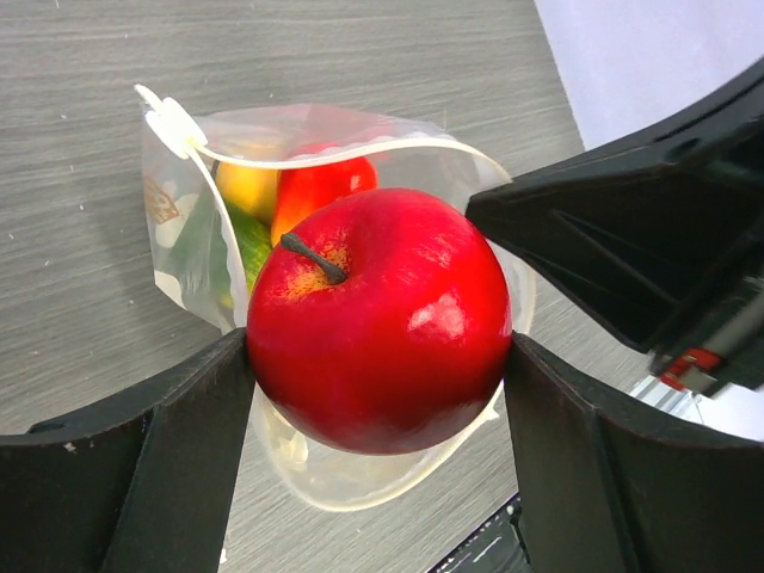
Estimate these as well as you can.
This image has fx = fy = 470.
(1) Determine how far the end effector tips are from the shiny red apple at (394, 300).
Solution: Estimated at 4.0cm.
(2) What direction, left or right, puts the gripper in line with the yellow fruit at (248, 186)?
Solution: Looks like left.
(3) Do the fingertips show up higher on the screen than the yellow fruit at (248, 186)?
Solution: No.
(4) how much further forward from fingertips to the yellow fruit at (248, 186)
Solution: Estimated 17.5cm.
